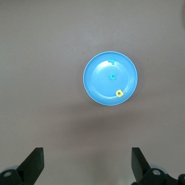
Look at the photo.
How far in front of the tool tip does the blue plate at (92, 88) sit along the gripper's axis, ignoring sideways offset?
407mm
